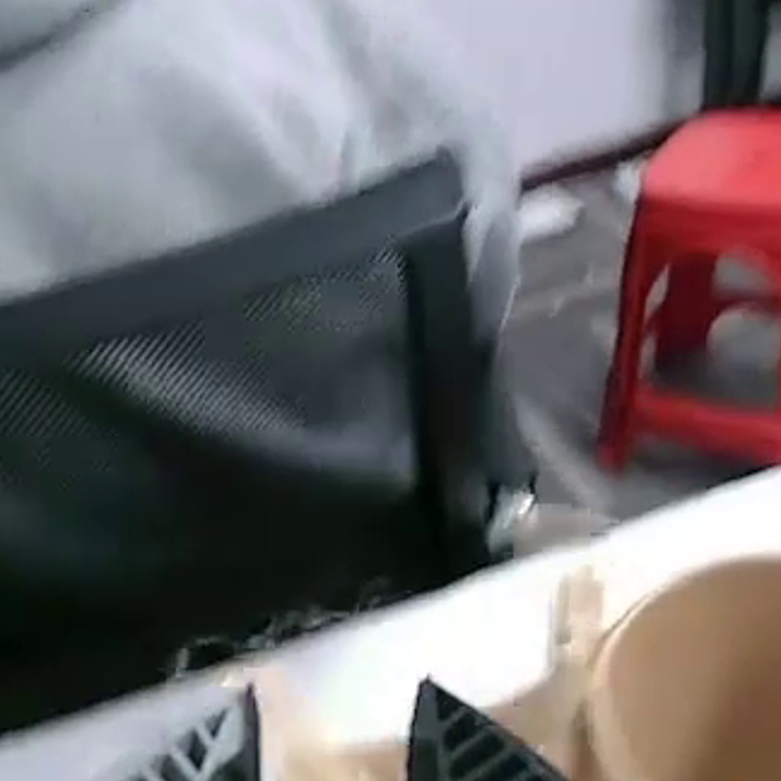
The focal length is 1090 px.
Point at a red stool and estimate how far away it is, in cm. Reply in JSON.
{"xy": [772, 189], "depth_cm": 142.6}
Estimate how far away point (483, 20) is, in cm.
220.4
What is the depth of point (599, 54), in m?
2.31
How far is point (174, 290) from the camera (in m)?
0.44
